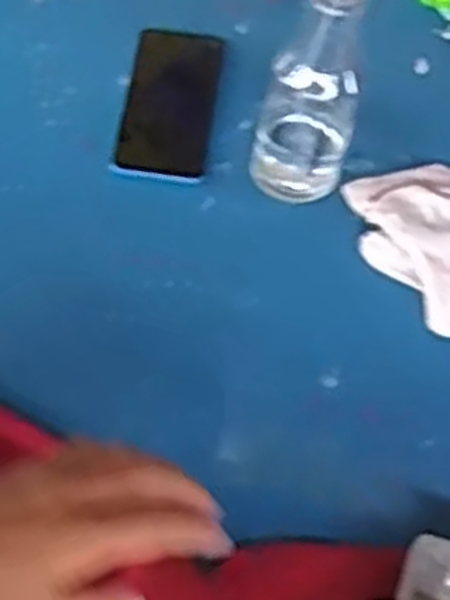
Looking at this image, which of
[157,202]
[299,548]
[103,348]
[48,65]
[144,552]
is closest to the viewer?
[144,552]

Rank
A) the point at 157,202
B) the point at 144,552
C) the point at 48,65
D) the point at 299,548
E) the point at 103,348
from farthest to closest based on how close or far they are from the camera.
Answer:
1. the point at 48,65
2. the point at 157,202
3. the point at 103,348
4. the point at 299,548
5. the point at 144,552

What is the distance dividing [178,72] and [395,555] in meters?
0.812

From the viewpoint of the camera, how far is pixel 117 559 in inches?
18.57

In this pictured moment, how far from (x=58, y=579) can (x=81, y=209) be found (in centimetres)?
36.3

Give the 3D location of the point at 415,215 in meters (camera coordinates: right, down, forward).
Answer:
(0.142, -0.063, 0.765)

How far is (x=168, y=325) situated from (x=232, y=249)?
88 mm

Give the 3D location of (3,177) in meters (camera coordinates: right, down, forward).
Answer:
(-0.176, -0.097, 0.781)

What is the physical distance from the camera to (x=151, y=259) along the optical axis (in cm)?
74.2

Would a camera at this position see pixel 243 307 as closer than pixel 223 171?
Yes

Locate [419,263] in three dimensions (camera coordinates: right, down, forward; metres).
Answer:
(0.140, -0.026, 0.738)

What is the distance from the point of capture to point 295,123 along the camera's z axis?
0.781 meters

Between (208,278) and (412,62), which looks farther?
(412,62)

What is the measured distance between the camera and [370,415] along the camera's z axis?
2.276 feet

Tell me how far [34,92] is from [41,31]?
0.085 m

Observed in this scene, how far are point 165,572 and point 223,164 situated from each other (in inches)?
14.11

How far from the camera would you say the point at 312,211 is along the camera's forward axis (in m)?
0.797

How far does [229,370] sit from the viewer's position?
2.299ft

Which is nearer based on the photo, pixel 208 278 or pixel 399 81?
pixel 208 278

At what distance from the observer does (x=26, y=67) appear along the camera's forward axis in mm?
862

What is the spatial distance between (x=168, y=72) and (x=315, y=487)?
766mm

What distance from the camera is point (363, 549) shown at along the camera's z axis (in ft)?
2.048

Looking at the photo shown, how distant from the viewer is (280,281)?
75.0 cm
